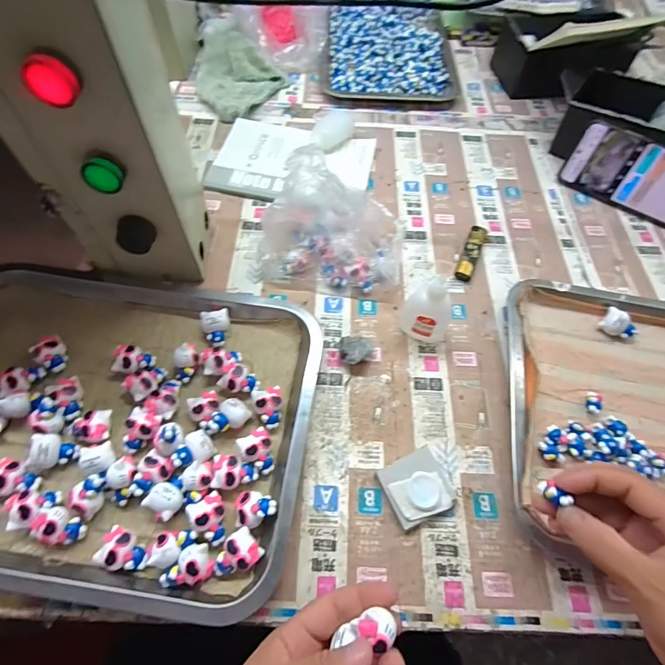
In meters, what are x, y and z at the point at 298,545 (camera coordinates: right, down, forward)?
(-0.026, 0.165, 0.309)

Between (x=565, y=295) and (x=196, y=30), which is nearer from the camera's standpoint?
(x=565, y=295)

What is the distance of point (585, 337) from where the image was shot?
41.2cm

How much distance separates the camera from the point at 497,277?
1.491ft

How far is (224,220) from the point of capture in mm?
472

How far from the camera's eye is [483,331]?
1.365 ft

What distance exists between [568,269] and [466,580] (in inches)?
13.73

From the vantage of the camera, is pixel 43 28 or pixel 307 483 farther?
pixel 307 483

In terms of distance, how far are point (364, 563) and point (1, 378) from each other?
0.346 meters

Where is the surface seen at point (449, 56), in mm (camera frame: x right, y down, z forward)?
(188, -443, 642)

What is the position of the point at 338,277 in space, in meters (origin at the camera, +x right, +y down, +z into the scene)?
(0.006, -0.058, 0.424)

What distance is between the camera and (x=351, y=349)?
375 mm

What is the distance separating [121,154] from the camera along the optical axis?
294mm

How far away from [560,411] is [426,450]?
13.7 cm

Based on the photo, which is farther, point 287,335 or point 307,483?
point 287,335

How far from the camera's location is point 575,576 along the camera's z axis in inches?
12.19

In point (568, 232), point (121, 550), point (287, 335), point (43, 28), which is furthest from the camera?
point (568, 232)

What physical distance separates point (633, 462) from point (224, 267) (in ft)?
1.405

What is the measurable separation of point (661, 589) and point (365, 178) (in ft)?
1.534

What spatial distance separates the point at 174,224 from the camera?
356 mm

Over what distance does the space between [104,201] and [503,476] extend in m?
0.406

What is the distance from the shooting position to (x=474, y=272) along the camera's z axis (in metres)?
0.452

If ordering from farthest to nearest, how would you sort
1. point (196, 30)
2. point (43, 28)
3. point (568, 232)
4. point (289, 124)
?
point (196, 30) > point (289, 124) > point (568, 232) > point (43, 28)
